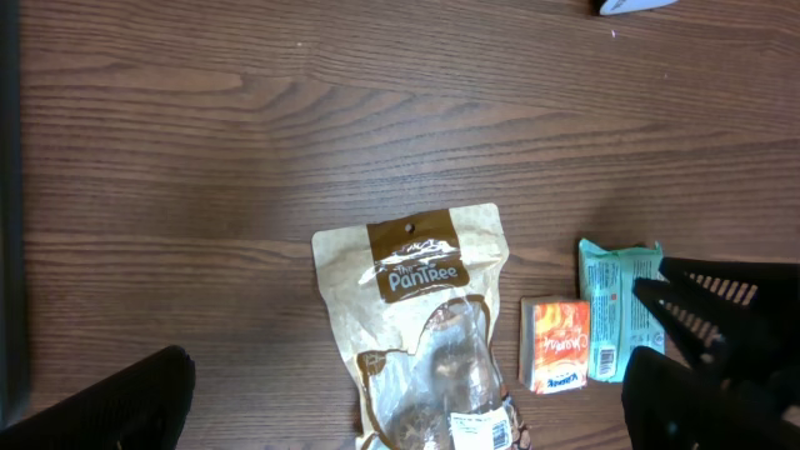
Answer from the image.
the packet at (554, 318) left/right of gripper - right
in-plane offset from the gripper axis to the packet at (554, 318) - right by 5 inches and down by 6 inches
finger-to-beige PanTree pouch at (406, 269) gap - 8 inches
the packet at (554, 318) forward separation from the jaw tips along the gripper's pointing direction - 8 inches
